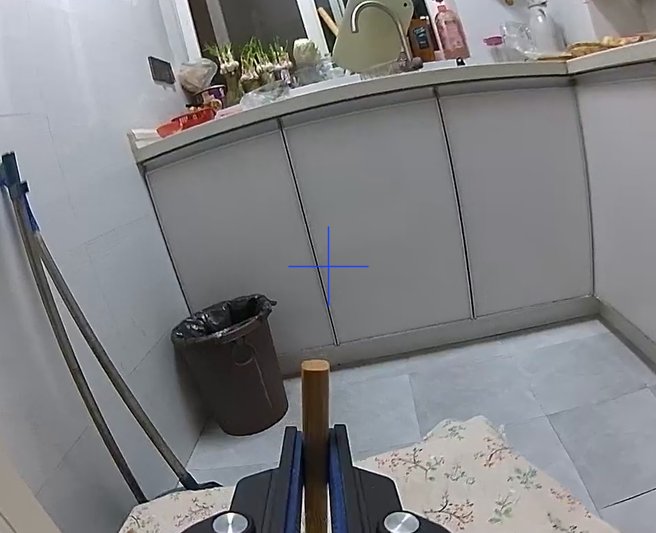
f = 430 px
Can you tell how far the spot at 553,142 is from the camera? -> 40.7 inches
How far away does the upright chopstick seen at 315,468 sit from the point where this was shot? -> 4.3 inches
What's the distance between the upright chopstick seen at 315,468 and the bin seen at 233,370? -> 36.8 inches
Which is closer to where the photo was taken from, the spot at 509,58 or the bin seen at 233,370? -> The bin seen at 233,370
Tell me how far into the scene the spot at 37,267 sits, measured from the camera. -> 21.0 inches
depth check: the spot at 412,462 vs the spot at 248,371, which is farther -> The spot at 248,371
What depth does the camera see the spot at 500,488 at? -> 15.5 inches
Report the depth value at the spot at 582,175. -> 41.4 inches
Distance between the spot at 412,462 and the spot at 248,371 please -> 24.7 inches
